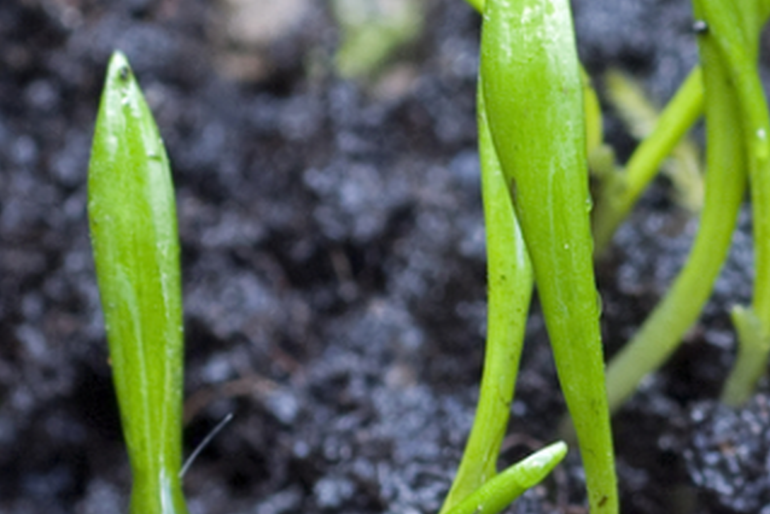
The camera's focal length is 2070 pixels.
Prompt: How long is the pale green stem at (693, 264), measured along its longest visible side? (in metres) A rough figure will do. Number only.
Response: 0.02

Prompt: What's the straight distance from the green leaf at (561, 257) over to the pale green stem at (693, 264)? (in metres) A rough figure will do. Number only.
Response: 0.02

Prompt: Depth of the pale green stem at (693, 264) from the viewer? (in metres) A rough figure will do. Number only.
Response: 0.13

